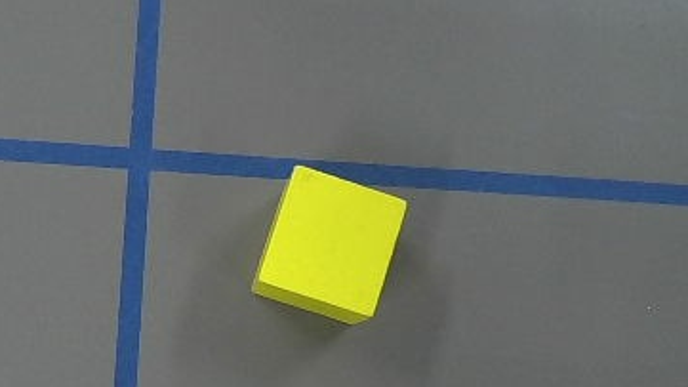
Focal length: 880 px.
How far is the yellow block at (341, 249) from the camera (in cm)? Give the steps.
True size ~ 4.9 cm
Endpoints: (271, 227), (387, 264)
Apparent size = sqrt((387 - 271)**2 + (264 - 227)**2) = 122 px
Depth = focal length * true size / apparent size = 880 * 4.9 / 122 = 35.3 cm
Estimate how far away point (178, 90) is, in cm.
40.7
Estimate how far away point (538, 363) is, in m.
0.411
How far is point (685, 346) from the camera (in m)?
0.418
